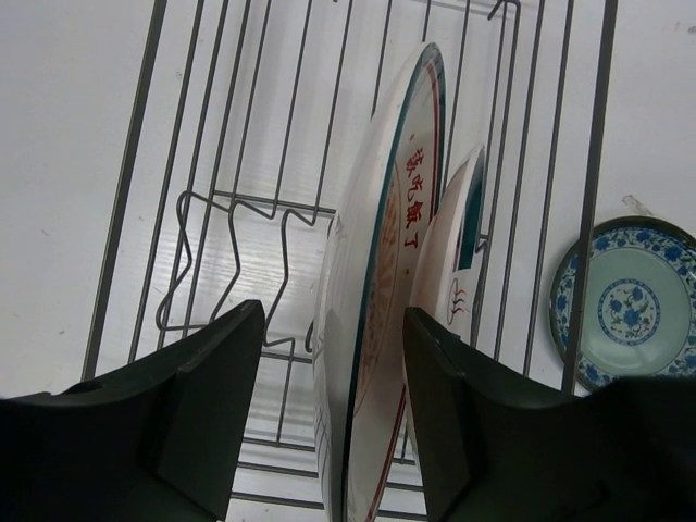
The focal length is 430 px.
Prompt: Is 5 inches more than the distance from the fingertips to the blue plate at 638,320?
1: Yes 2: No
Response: 2

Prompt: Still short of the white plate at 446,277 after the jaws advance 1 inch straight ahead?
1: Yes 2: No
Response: 2

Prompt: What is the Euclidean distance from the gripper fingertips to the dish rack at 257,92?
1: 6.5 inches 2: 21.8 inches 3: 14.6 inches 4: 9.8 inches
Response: 4

